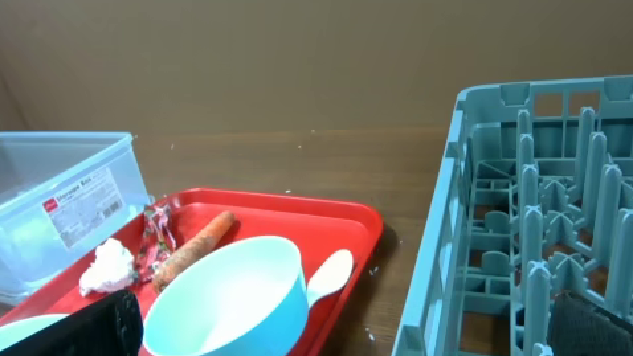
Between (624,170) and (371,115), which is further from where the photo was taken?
(371,115)

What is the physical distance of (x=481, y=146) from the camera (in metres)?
0.443

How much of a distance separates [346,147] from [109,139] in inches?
11.92

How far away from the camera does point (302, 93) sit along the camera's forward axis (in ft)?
2.213

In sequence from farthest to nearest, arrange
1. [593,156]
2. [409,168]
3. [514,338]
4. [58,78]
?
[58,78] > [409,168] > [593,156] > [514,338]

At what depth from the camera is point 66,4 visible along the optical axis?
29.70 inches

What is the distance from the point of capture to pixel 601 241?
302 millimetres

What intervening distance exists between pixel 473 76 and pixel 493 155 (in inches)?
6.62

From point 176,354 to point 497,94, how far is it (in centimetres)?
36.7

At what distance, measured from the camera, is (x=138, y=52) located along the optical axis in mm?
750

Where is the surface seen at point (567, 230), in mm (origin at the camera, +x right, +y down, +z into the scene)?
(201, 42, 332)

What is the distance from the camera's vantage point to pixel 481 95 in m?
0.426

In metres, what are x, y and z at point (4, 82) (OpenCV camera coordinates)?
(-0.642, -0.199, 0.917)

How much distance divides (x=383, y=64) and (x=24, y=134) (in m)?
0.514

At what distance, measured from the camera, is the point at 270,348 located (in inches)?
11.09

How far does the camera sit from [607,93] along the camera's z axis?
0.386m

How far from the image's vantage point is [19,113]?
950 millimetres

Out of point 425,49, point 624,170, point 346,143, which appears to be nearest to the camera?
point 624,170

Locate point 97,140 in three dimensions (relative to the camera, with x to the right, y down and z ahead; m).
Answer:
(-0.267, -0.046, 0.542)

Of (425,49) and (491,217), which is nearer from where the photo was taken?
(491,217)

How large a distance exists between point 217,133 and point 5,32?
18.33 inches

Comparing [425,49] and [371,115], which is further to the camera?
[371,115]

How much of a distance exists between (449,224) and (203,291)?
0.202 m
